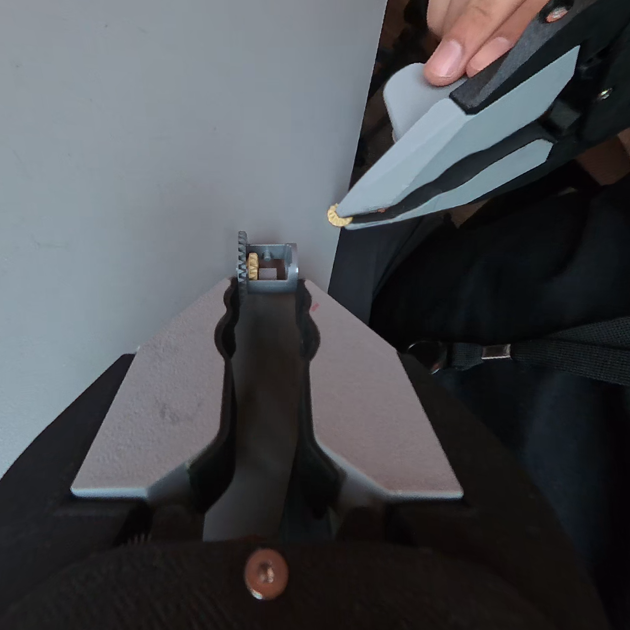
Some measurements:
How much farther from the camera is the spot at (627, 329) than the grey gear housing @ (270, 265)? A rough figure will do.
about 4 cm

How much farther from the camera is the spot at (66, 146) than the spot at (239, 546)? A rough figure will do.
about 8 cm

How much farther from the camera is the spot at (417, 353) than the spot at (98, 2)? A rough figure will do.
about 9 cm

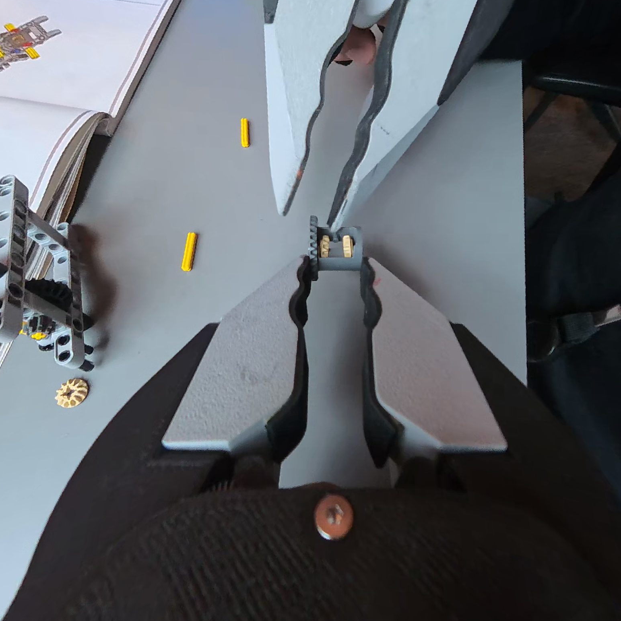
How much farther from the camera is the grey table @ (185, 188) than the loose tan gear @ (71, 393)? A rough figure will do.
about 4 cm

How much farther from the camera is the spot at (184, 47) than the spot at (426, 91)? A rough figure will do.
about 14 cm

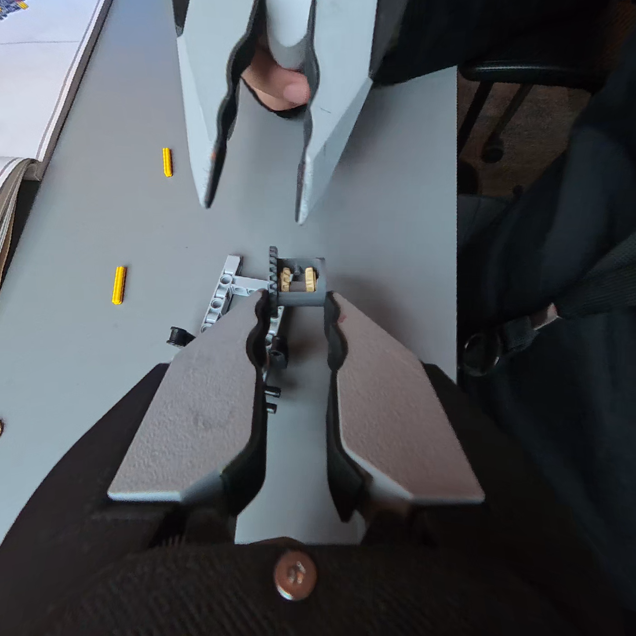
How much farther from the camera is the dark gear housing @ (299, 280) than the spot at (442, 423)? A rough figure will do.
about 7 cm

